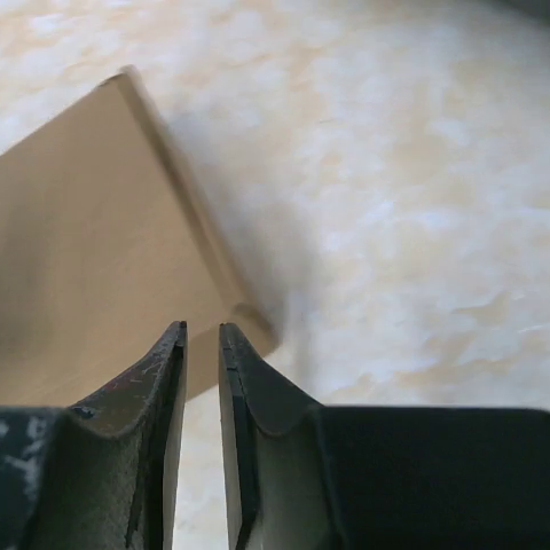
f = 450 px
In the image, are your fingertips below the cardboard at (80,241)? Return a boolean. true
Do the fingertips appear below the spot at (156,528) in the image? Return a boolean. false
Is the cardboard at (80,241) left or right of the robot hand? left
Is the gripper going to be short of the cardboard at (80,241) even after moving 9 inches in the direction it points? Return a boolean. false
